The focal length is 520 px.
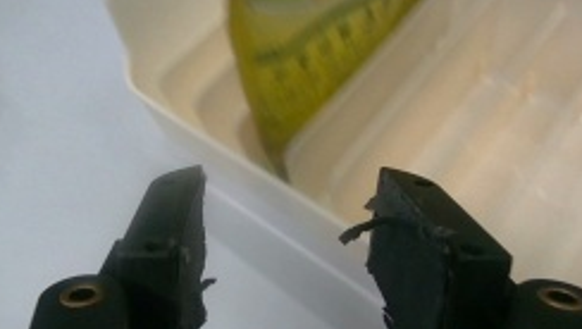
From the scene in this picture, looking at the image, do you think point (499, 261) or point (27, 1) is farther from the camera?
point (27, 1)

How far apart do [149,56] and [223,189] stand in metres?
0.081

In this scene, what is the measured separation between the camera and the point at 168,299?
0.073 meters

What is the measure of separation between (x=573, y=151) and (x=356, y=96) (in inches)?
4.49

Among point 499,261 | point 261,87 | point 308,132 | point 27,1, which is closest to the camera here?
point 499,261

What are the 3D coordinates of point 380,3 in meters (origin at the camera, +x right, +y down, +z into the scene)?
(0.037, -0.067, 0.225)

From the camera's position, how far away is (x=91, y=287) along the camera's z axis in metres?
0.069

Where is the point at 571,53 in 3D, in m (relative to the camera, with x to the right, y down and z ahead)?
(0.125, -0.050, 0.250)

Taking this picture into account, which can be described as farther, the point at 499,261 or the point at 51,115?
the point at 51,115

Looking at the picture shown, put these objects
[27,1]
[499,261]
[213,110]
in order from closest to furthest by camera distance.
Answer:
1. [499,261]
2. [213,110]
3. [27,1]

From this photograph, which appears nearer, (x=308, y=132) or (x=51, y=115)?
(x=308, y=132)

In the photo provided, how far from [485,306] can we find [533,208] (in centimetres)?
19.5

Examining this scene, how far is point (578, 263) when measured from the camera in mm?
236

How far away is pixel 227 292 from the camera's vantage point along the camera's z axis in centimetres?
24.7

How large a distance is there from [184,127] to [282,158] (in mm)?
54

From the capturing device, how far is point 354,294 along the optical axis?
0.788 ft

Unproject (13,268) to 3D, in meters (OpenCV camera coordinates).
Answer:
(-0.151, 0.056, 0.266)

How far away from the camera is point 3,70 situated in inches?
13.99

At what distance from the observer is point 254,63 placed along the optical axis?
0.581 feet

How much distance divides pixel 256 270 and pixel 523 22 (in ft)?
0.559

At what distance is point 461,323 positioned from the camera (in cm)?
7.7

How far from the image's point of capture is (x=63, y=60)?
0.354m

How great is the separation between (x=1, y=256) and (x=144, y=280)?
245 millimetres
